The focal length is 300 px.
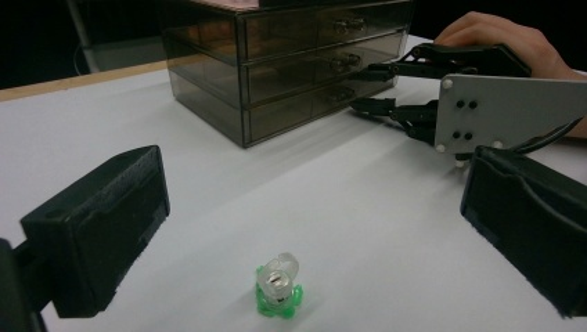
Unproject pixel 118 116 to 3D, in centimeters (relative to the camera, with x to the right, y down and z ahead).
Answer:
(-16.8, -4.7, 28.8)

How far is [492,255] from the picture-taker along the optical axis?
17.2 centimetres

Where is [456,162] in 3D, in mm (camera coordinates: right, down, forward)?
(136, -2, 248)

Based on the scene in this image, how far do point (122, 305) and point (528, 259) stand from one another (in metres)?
0.156

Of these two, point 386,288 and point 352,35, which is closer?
point 386,288

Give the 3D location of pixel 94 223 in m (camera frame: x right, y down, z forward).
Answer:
(-0.039, 0.011, 0.059)

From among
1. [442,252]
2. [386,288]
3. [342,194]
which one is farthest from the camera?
[342,194]

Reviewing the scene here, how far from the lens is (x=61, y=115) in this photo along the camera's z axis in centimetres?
28.5

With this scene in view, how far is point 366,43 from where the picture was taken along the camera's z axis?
0.296 meters

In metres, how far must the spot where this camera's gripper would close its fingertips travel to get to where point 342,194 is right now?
0.101

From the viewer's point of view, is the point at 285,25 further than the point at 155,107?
No

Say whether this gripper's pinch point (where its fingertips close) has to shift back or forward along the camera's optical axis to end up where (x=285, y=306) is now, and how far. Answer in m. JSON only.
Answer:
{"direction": "forward", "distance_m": 0.023}

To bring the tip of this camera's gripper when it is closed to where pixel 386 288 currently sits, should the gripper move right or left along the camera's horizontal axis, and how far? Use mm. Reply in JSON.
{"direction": "right", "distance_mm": 38}

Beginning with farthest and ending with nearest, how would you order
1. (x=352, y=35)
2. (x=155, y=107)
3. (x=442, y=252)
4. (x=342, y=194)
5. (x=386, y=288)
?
(x=155, y=107), (x=352, y=35), (x=342, y=194), (x=442, y=252), (x=386, y=288)

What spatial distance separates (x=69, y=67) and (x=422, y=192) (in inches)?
67.25

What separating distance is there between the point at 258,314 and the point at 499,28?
0.845 ft

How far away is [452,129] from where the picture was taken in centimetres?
19.6

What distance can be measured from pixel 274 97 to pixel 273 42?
0.142 feet

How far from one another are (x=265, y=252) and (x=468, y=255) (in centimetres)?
11.7

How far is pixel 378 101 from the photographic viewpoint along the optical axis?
286 mm

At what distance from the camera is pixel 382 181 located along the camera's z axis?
223 millimetres

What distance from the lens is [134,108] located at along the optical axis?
0.304m

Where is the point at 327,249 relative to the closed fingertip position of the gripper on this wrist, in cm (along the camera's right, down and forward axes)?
(0.9, 4.1, 5.8)

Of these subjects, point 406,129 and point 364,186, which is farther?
point 406,129

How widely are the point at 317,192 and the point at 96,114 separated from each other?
0.234 m

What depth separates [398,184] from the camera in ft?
0.724

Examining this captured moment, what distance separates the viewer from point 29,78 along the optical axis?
1328 mm
